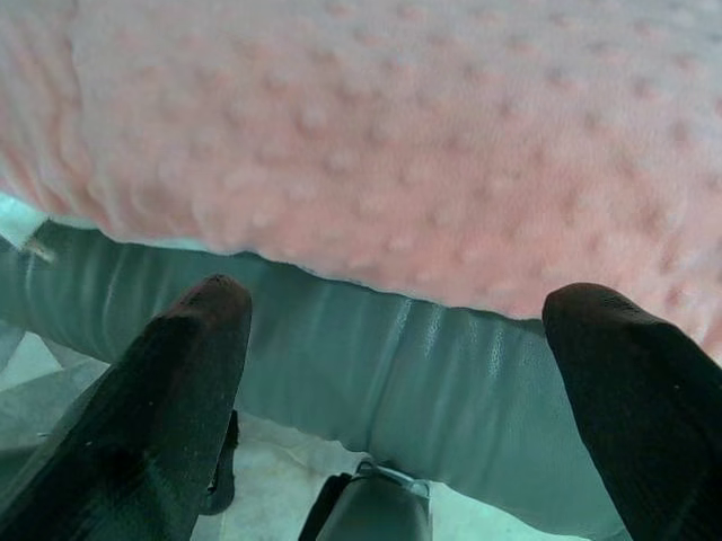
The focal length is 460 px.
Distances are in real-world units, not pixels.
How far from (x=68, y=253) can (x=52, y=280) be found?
19 mm

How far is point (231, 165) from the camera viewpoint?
0.15 metres

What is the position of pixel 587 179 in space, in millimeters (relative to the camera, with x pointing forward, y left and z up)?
(133, -66, 25)

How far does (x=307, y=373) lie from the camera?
0.27 m

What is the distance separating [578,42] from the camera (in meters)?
0.14

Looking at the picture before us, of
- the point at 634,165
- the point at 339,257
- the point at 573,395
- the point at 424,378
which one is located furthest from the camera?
the point at 424,378

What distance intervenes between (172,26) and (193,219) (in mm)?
65

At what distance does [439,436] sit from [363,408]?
0.144ft

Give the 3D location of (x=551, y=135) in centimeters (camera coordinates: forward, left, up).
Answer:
(13.3, -5.5, 3.8)

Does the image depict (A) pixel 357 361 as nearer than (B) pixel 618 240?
No

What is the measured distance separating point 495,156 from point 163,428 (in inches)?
4.46

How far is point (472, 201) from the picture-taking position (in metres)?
0.14

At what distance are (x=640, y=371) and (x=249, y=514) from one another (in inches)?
30.99

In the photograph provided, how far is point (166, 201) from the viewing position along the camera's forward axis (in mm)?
158

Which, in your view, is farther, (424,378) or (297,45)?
(424,378)

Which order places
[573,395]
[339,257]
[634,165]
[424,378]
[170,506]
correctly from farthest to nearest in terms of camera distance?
[424,378] > [339,257] > [634,165] > [573,395] > [170,506]

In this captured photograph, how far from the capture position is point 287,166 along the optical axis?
14.8 centimetres

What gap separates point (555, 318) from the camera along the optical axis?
0.327ft

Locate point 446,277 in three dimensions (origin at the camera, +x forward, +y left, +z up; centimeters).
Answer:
(15.4, -2.8, -0.4)

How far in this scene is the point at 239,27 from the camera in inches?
5.82

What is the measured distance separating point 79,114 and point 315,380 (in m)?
0.17

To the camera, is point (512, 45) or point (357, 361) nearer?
point (512, 45)

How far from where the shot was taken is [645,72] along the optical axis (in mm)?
135
